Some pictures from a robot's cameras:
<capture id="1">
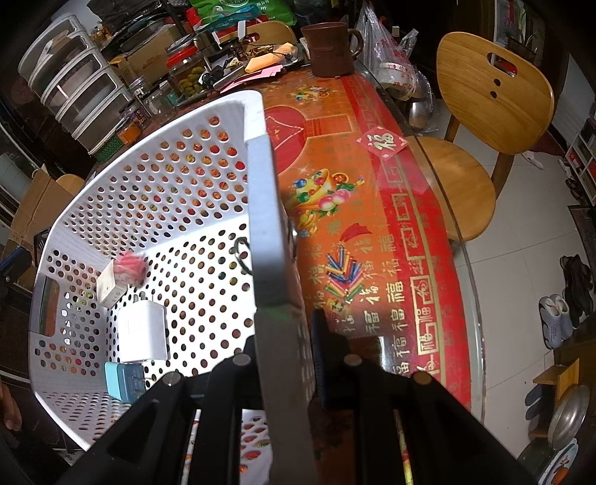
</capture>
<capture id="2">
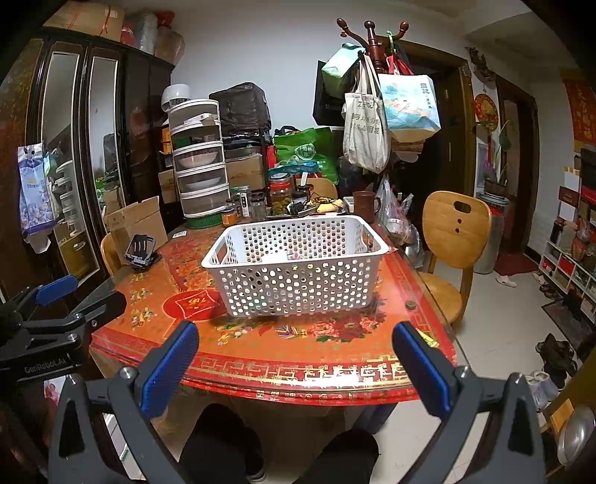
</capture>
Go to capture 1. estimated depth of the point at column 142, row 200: 18.5 centimeters
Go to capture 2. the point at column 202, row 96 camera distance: 137.3 centimeters
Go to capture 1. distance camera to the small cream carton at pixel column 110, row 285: 21.3 centimeters
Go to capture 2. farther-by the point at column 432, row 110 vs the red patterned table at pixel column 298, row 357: 39.5 centimeters
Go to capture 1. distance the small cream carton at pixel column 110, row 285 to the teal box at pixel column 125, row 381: 12.1 centimeters
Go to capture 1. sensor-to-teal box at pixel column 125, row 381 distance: 15.4 centimeters
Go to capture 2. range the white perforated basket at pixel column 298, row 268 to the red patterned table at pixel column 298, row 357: 13.8 centimeters
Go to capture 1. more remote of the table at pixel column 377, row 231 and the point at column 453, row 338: the table at pixel column 377, row 231
